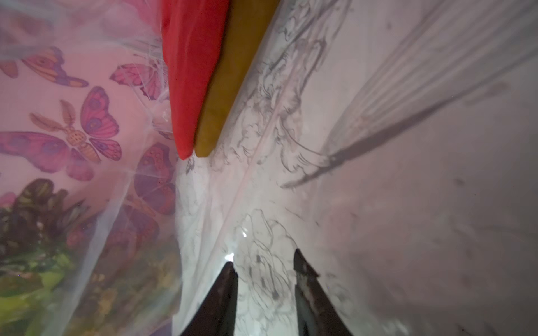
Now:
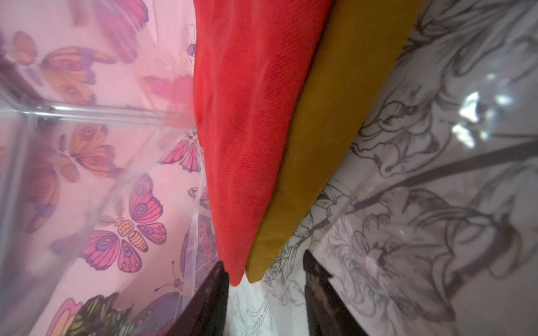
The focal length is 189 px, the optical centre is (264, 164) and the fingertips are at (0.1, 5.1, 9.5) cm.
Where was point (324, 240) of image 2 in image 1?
[252, 104]
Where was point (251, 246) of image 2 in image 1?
[198, 116]
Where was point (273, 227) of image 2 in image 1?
[218, 94]
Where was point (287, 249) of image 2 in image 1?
[228, 125]
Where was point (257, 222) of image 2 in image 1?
[204, 87]
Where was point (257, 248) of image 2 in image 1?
[204, 119]
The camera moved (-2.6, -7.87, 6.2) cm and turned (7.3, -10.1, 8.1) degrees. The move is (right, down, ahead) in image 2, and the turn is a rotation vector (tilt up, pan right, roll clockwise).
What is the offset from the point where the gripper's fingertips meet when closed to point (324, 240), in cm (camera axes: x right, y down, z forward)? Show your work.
Match in image 1: (252, 104)
Lens distortion: small, but non-square pixels can throw off triangulation
Depth by eye ≈ 12.8 cm
Right of the camera ≈ 4.1 cm
Down from the camera ≈ 4.8 cm
From the fingertips = (right, down, depth) - fingertips = (4.1, 4.8, 12.8) - (0.1, 5.1, 9.5) = (4.0, -0.3, 3.3) cm
Is that point where the fingertips would close? no
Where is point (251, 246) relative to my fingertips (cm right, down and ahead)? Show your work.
Match in image 1: (198, 116)
Lens distortion: small, but non-square pixels can throw off triangulation
Depth by eye ≈ 15.2 cm
Right of the camera ≈ -1.1 cm
Down from the camera ≈ 6.1 cm
From the fingertips = (right, down, depth) - fingertips = (-1.1, 6.1, 15.2) - (0.1, 5.1, 9.5) = (-1.2, 1.0, 5.7) cm
Is that point where the fingertips would close? no
